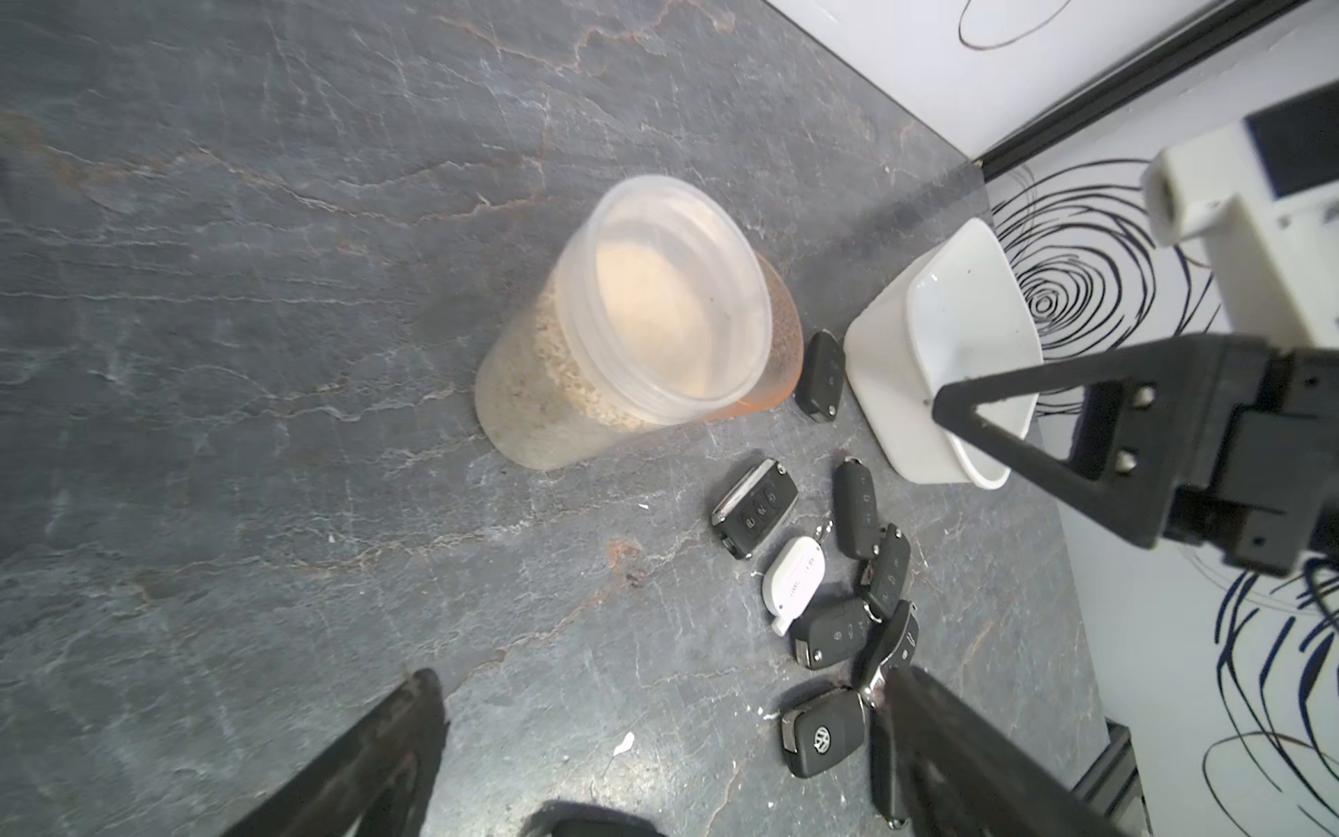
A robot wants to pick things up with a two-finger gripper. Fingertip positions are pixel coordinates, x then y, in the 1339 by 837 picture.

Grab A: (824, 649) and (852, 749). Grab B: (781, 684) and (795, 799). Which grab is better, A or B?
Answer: B

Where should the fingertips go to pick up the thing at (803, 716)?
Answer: [[811, 677], [822, 777]]

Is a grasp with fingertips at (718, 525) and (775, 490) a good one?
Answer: No

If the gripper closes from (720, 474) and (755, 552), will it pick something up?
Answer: Yes

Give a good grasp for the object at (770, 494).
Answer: [[727, 467], [769, 545]]

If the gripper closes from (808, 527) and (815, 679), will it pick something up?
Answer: Yes

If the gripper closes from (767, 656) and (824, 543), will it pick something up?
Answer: Yes

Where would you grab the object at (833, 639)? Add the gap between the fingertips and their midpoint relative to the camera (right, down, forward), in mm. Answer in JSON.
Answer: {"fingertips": [[783, 677], [824, 545]], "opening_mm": 85, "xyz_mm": [91, 110, 300]}

